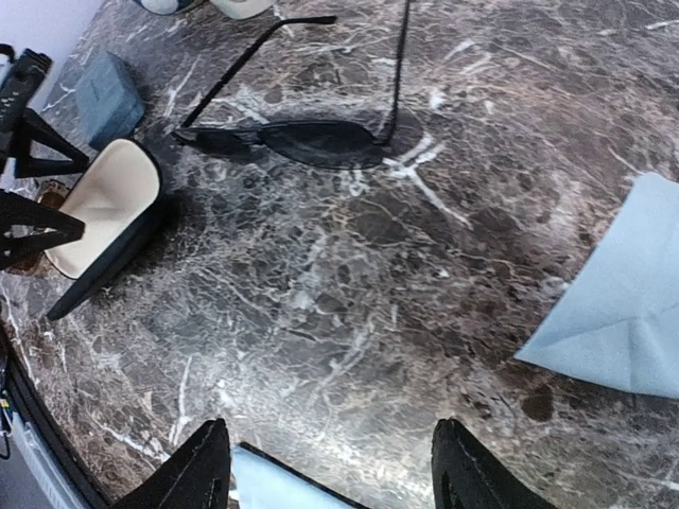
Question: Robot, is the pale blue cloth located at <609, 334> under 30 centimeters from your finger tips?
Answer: yes

